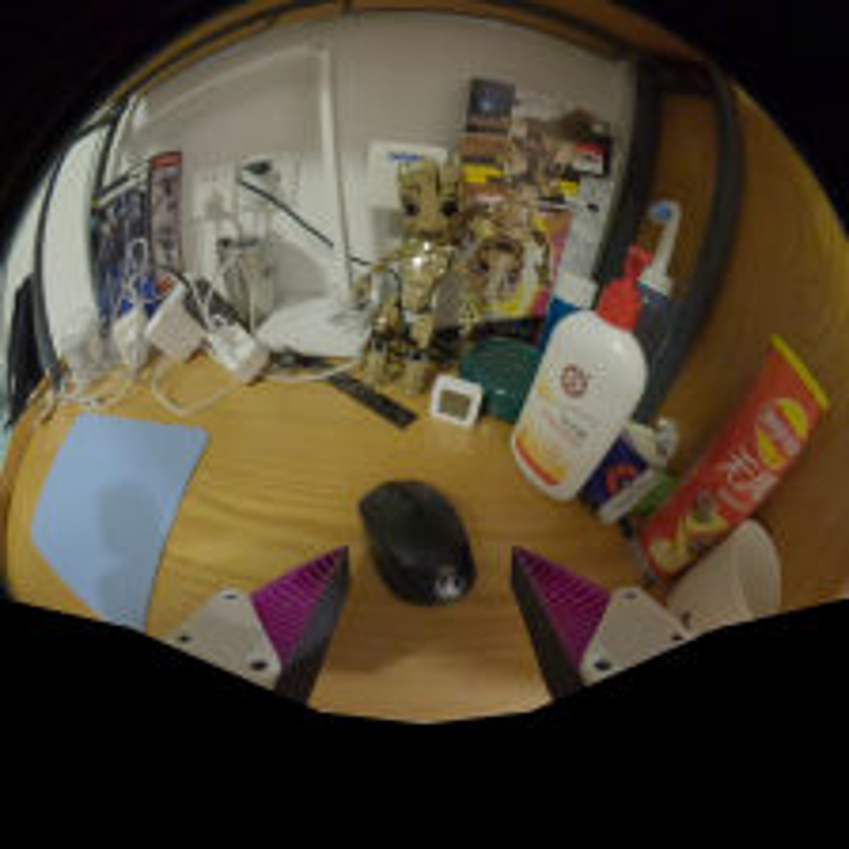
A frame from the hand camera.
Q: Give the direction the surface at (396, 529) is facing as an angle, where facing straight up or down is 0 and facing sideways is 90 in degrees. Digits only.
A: 16
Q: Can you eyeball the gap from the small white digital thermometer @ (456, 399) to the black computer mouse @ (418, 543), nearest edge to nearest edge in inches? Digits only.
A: 3.9
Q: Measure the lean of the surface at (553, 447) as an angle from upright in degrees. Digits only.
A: 1
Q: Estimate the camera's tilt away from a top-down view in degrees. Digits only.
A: 47
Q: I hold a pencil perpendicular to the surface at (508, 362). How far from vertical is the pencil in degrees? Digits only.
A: 2
